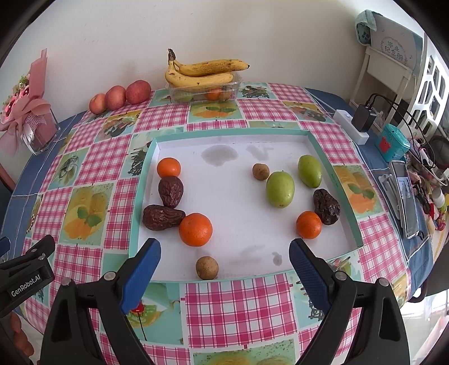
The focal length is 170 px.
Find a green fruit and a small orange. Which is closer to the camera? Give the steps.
Green fruit: at (279, 189), depth: about 20.8 cm
Small orange: at (195, 227), depth: about 18.2 cm
Compare the depths: 18.2 < 20.8
Closer to the camera: small orange
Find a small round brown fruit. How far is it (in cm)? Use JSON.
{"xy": [206, 264], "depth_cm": 17.0}
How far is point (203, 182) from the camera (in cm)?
25.5
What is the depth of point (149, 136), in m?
0.318
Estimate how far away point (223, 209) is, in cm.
23.0
